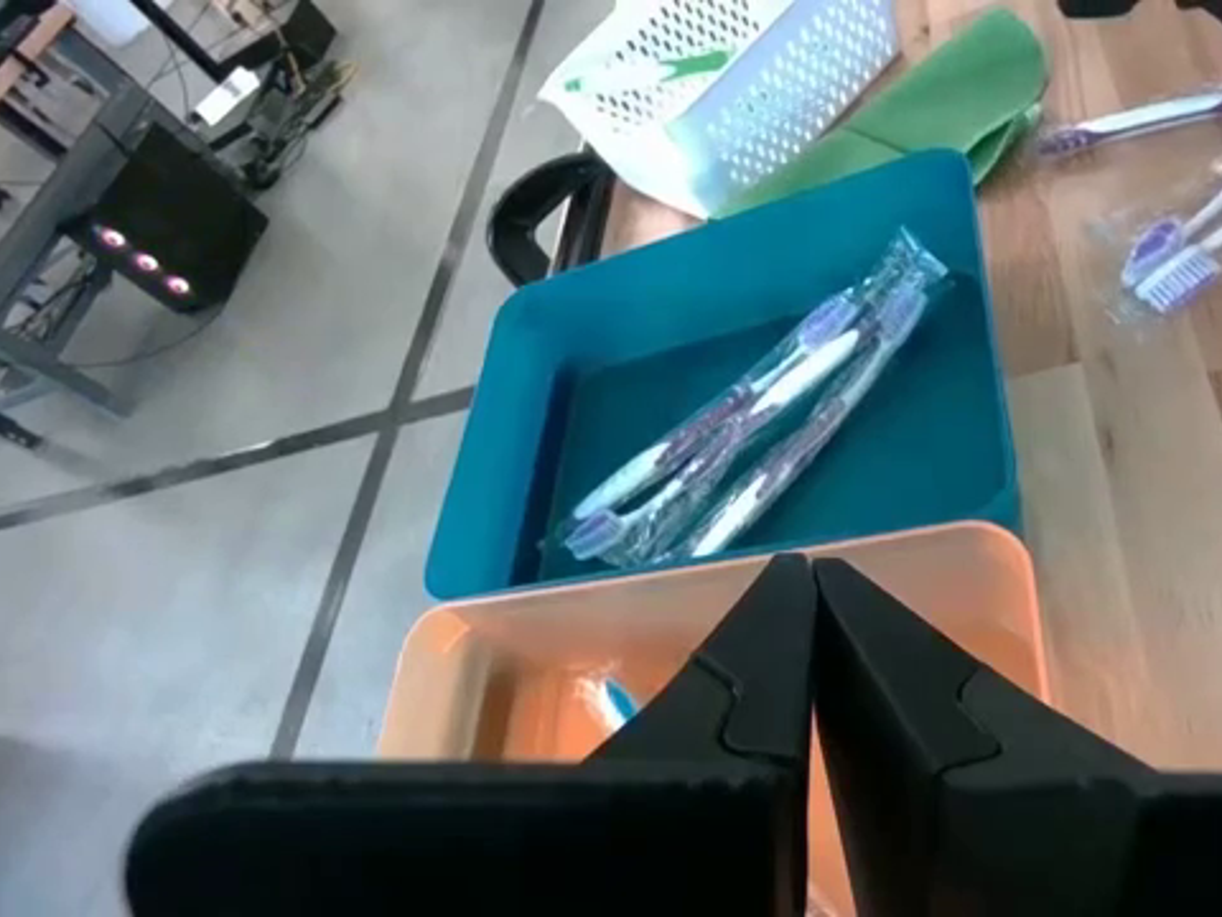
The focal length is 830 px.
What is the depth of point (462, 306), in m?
2.426
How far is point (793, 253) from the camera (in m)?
0.407
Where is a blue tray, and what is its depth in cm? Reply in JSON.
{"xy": [622, 340], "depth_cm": 46.7}
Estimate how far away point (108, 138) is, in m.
3.093
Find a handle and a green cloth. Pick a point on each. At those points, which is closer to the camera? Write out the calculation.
Handle: pixel (571, 177), depth ≈ 57.2 cm
Green cloth: pixel (963, 103), depth ≈ 45.3 cm
Depths: 45.3 < 57.2
Answer: green cloth
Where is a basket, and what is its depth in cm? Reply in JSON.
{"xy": [653, 90], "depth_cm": 52.5}
